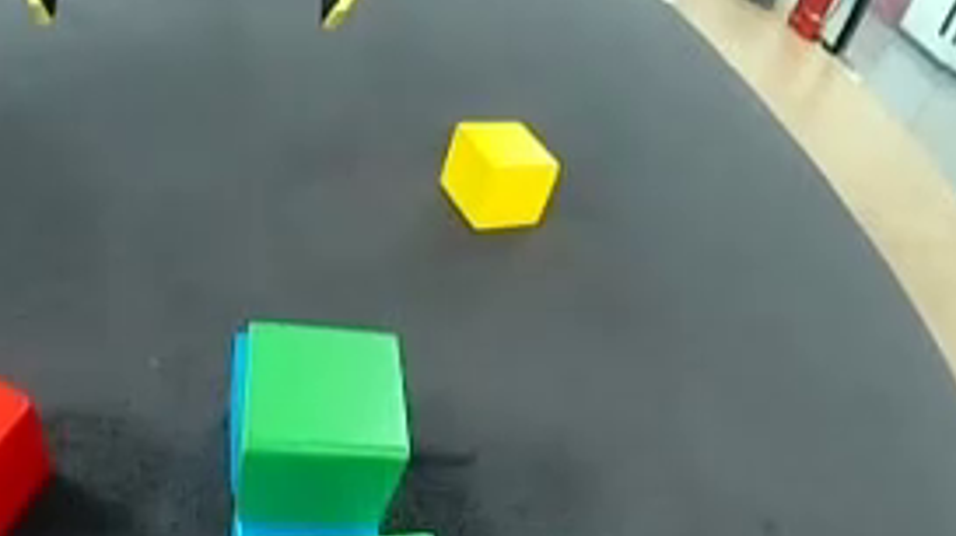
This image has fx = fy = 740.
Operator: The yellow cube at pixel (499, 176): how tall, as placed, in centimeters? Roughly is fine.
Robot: 3
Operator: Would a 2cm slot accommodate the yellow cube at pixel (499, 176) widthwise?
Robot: no
